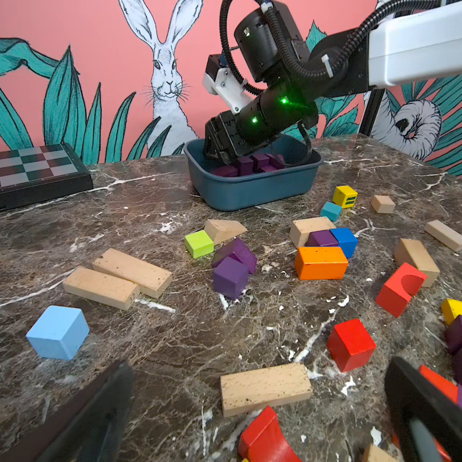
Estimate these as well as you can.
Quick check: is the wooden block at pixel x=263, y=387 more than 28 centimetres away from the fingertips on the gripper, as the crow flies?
no
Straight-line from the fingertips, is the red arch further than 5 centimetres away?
yes
